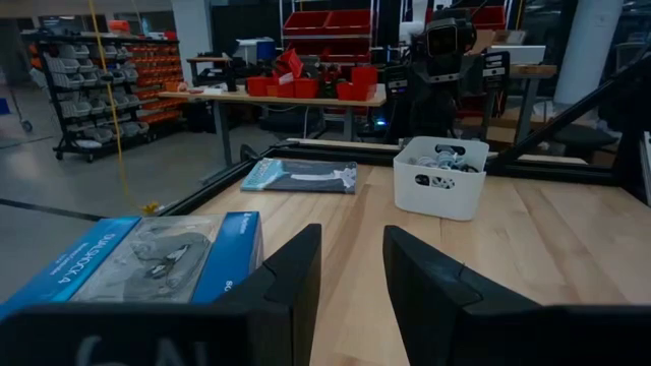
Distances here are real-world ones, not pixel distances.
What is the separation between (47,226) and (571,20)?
543.9cm

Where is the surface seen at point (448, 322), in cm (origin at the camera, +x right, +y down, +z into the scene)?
(2.4, 2.7, 6.4)

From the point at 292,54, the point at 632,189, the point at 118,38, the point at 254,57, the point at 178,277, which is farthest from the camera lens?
the point at 254,57

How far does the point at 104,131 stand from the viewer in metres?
3.577

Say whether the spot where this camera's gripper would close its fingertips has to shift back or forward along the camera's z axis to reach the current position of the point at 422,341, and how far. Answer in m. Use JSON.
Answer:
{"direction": "back", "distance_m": 0.033}

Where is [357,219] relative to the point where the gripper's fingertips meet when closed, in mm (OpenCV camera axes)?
(36, 33, 407)

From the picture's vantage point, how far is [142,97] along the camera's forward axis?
162.33 inches

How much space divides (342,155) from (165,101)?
14.489 feet

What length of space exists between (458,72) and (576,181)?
379mm

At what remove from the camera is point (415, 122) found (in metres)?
0.675

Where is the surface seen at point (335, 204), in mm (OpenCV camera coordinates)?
(13, 33, 564)

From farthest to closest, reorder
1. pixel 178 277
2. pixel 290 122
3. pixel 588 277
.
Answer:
pixel 290 122, pixel 588 277, pixel 178 277

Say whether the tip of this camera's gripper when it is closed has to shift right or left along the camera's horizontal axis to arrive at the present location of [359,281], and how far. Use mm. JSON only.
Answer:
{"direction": "right", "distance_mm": 26}

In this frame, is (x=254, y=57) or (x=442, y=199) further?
(x=254, y=57)

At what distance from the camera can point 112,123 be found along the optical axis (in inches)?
145.90

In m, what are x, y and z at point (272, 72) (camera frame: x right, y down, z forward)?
(-0.421, -0.856, 2.488)

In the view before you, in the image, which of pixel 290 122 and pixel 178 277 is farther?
pixel 290 122

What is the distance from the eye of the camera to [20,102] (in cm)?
470.1

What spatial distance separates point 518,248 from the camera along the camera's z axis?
43.9cm

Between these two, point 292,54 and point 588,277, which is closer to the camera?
point 588,277

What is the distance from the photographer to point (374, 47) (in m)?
3.733

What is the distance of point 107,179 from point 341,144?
2935mm

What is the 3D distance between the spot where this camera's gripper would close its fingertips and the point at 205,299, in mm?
194

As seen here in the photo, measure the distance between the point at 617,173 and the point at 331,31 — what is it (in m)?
3.776

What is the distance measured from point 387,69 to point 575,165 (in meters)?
0.489

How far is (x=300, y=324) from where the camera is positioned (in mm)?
66

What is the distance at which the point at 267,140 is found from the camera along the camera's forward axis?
12.391ft
